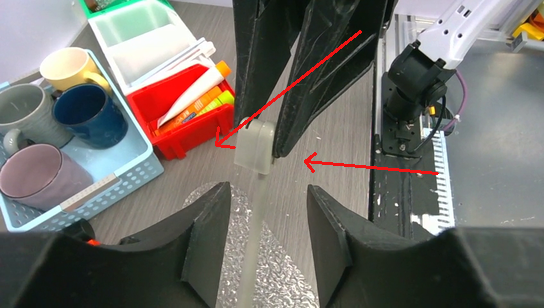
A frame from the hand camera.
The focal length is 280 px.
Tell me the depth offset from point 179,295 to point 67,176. Compared with point 179,295, point 67,176 is farther from the lens by 34.0 cm.
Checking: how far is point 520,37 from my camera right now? From the viewpoint of this photo, point 520,37 is 62.7 cm away.
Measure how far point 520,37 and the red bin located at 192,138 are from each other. Measured point to point, point 520,37 and the red bin located at 192,138 are 75.8 cm apart.
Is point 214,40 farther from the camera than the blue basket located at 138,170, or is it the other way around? Out of point 214,40 and the blue basket located at 138,170, the one further from the camera is point 214,40.
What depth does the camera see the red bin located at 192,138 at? The depth of the red bin located at 192,138 is 48.7 cm.
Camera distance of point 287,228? Point 287,228 has a depth from the camera of 44.1 cm.
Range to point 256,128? By my estimate, point 256,128 is 14.5 cm from the camera.
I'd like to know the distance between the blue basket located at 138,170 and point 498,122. distance from the blue basket located at 138,170 to point 498,122 is roughly 66.4 cm
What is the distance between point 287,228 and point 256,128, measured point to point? Point 287,228 and point 256,128 are 32.6 cm apart.
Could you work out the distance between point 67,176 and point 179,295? Point 67,176 and point 179,295 sit about 44.1 cm from each other.
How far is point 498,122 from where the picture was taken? Point 498,122 lies at roughly 53.4 cm from the camera.
